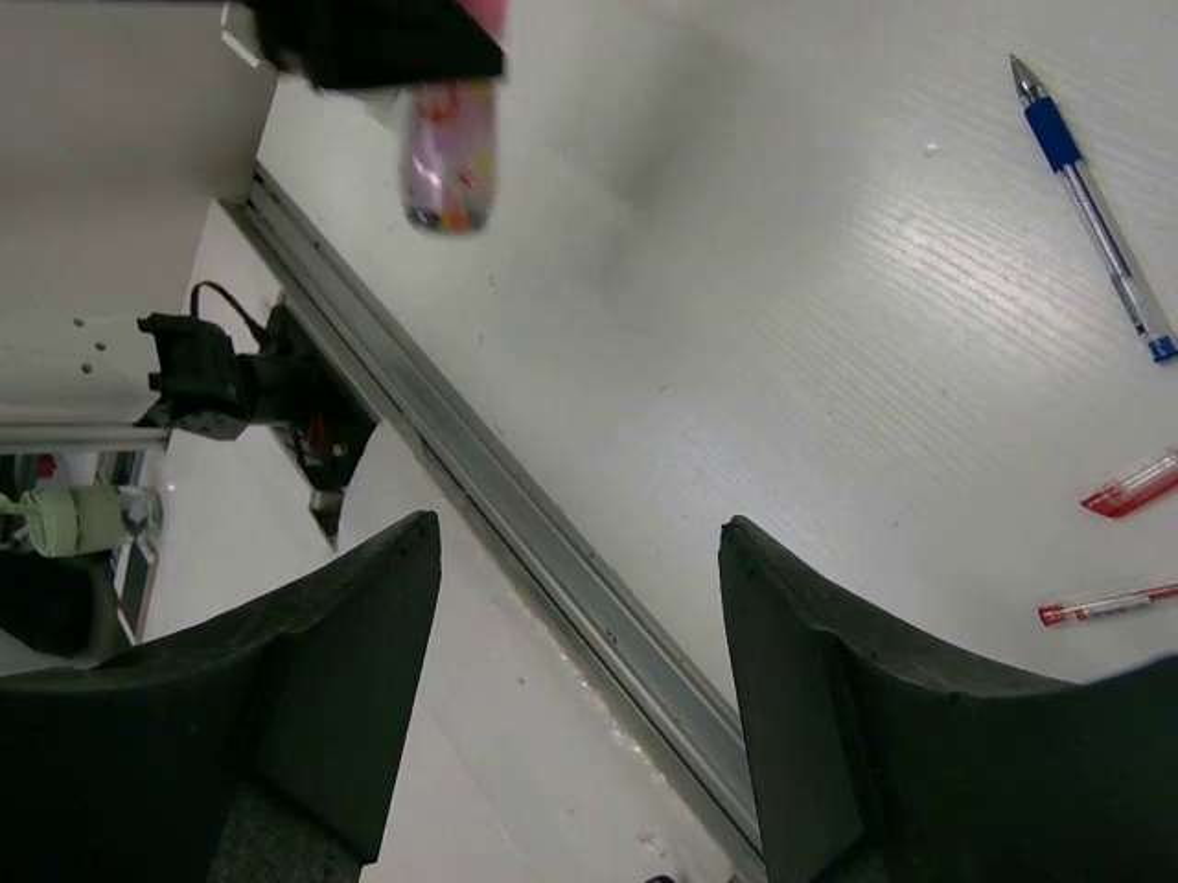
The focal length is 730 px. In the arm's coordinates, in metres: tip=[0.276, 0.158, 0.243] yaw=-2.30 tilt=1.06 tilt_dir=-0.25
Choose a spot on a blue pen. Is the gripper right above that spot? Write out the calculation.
Blue pen: at (1050, 127)
Spot straight below the gripper: (914, 486)
Error right in the picture: about 0.056 m
Error up in the picture: about 0.143 m
Picture right, in the arm's axes = (cos(yaw), sin(yaw)) = (cos(-2.30), sin(-2.30)) = (-0.666, -0.746)
Picture up, in the arm's axes = (-sin(yaw), cos(yaw)) = (0.746, -0.666)
Move = error right * picture right + error up * picture up = 0.056 * (-0.666, -0.746) + 0.143 * (0.746, -0.666) = (0.069, -0.137) m
New position = tip + move = (0.276, 0.158) + (0.069, -0.137) = (0.345, 0.021) m
Length of the move = sqrt(0.069^2 + (-0.137)^2) = 0.153 m
Lined up (within 0.02 m)? 0.153 >= 0.02, so no
